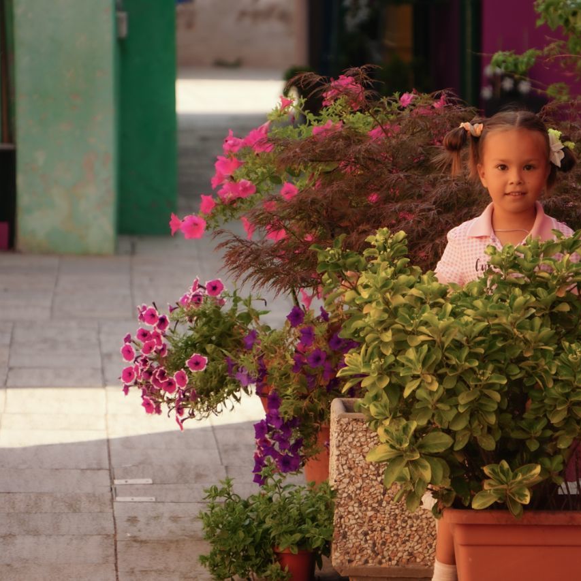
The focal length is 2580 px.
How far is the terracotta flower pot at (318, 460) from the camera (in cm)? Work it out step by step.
Edges: (321, 426), (320, 483)
Real span ≈ 20.1 cm
Apparent span = √((321 - 320)² + (483 - 426)²) = 57 px
Distance from the camera = focal length × real span / apparent span = 2580 × 20.1 / 57 = 909.8 cm
